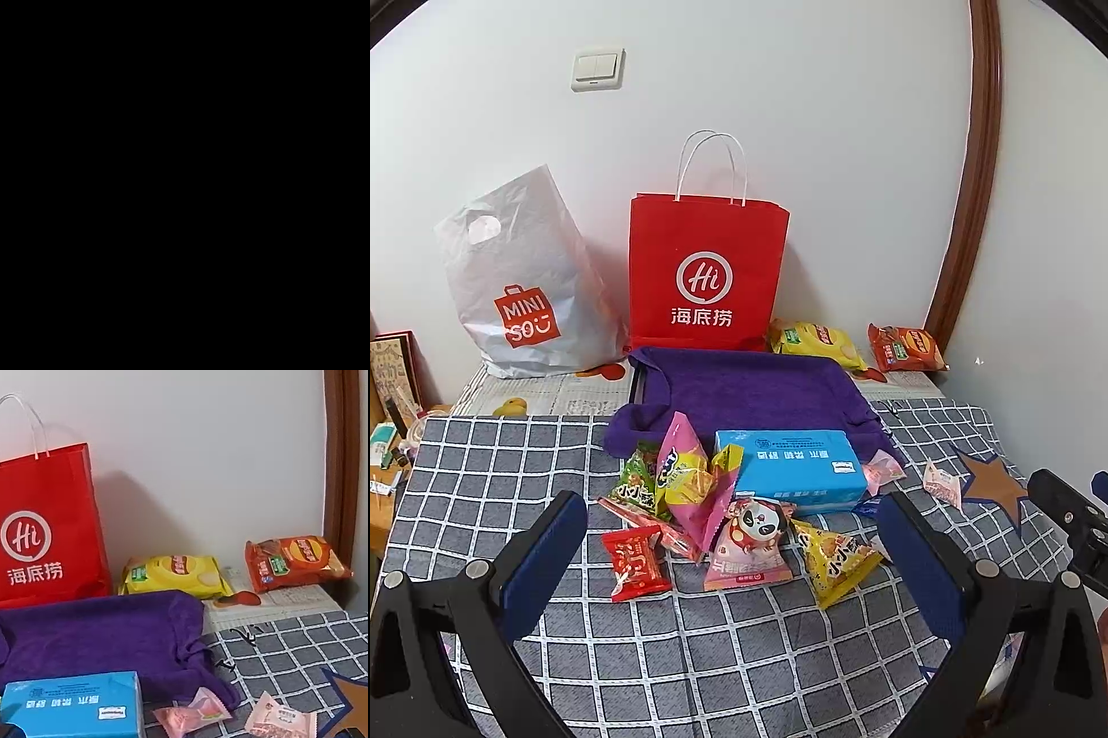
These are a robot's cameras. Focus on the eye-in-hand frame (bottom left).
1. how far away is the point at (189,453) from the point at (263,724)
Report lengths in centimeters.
49.4
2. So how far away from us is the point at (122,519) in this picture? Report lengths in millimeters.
681
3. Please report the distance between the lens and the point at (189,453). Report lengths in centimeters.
66.1
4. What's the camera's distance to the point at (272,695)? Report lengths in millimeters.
388
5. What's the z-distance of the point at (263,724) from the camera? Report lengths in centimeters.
32.7
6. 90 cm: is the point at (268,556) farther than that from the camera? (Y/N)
N.
